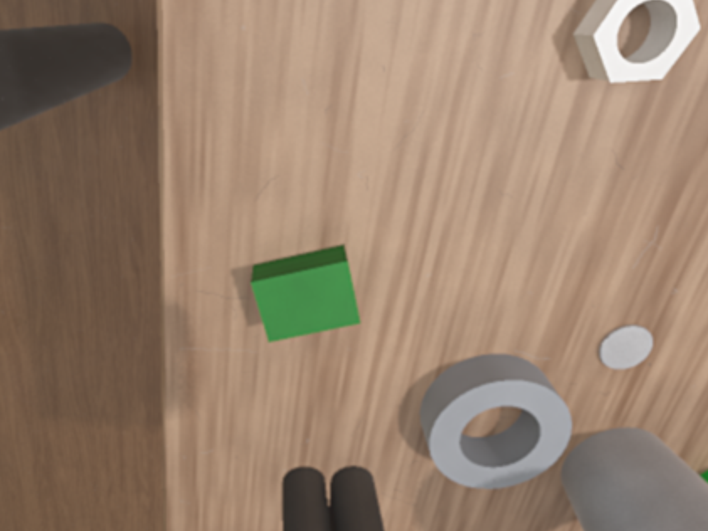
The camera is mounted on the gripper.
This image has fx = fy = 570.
> Tell me the distance from the camera to the nut near x=661, y=36. [millimeters]
189
> Estimate the camera's range to the coin near x=624, y=346. [millimeters]
240
> depth from camera for the surface at x=169, y=355
[millimeters]
221
> Who's closer to the camera, the surface at x=392, y=389 or the surface at x=305, y=165?
surface at x=305, y=165
> Out of the surface at x=58, y=148 and the surface at x=510, y=4, which one is the farther away?
surface at x=58, y=148
> In this picture, how far from the camera is the block near x=305, y=293? [millimeters]
199
> Say the depth of the surface at x=108, y=513. [millimeters]
1327
> Give me the depth of the surface at x=226, y=420. [millimeters]
237
